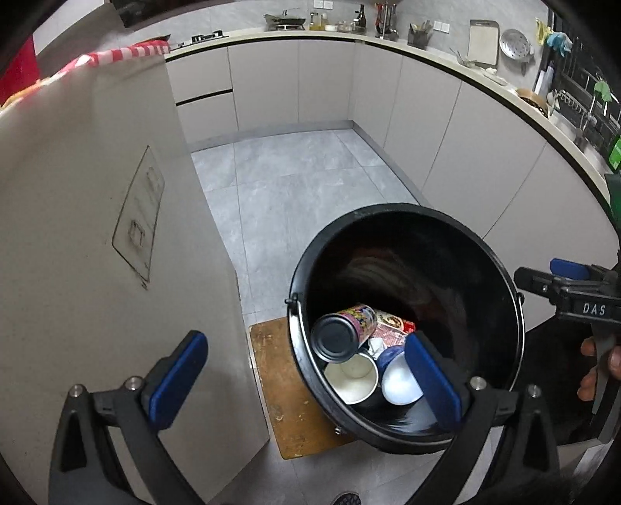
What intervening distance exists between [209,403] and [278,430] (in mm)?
120

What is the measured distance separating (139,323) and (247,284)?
75.5 cm

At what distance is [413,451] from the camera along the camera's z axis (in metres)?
0.114

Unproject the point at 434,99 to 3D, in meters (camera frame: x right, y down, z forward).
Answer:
(0.605, -0.761, 0.764)

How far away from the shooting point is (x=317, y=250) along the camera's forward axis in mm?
209

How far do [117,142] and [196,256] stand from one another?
11.48 inches

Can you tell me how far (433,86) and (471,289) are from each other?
105.2cm

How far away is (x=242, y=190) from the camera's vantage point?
1246 mm

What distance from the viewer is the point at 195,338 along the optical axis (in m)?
0.100

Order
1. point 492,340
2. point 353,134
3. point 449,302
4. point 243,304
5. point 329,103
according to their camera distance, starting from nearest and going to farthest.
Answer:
point 492,340
point 449,302
point 243,304
point 329,103
point 353,134

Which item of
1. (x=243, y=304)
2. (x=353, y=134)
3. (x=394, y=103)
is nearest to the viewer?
(x=243, y=304)

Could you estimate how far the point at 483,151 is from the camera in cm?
64.4

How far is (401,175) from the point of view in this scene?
127.6 centimetres

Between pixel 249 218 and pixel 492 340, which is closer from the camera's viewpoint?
pixel 492 340

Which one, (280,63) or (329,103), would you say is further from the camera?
(329,103)

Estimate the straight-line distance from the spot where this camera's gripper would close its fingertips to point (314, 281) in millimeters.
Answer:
94

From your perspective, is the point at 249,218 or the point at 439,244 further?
the point at 249,218

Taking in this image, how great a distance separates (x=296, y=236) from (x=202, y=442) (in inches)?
36.63

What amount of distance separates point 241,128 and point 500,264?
1.723m

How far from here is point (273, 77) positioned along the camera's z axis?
3.856 feet

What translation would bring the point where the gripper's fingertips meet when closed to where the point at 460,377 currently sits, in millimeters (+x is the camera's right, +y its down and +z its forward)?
(60, 7, -63)

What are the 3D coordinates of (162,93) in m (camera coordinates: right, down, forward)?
(-0.260, -0.318, 0.295)

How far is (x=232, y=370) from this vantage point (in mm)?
499

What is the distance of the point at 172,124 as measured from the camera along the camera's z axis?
1.195ft

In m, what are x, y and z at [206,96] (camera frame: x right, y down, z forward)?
(-0.625, -1.095, 1.163)

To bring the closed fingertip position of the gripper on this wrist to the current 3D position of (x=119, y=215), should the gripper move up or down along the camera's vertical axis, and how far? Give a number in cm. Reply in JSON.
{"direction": "up", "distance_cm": 8.5}

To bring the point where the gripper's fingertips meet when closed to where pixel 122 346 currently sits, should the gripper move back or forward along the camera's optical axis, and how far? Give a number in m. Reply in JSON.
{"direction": "forward", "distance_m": 0.021}
